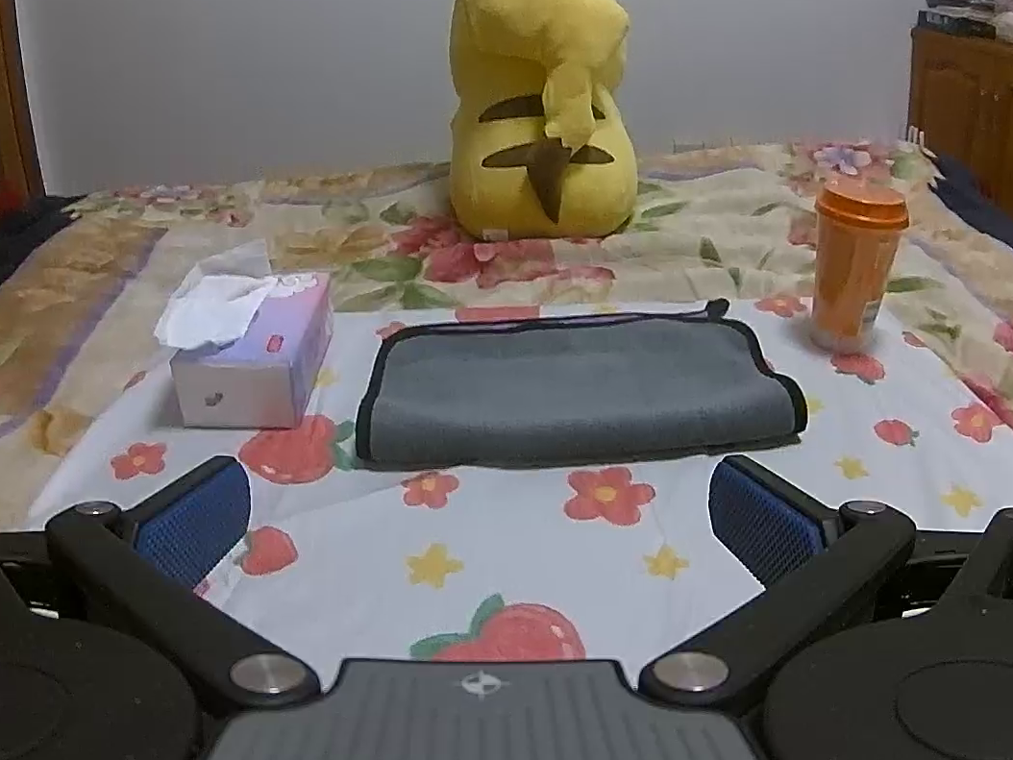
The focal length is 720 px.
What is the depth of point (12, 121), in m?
1.61
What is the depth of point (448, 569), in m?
0.36
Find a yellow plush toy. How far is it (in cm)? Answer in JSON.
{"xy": [544, 159], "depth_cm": 79.1}
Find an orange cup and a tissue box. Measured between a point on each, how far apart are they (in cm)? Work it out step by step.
Orange cup: pixel (864, 219), depth ≈ 50.3 cm
Tissue box: pixel (256, 380), depth ≈ 47.0 cm
Gap across the image ≈ 46.8 cm
Depth gap = 50.3 − 47.0 = 3.3 cm
Straight-line distance = √(gap across the image² + depth gap²) = √(46.8² + 3.3²) = 46.9 cm
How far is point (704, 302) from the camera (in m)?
0.65
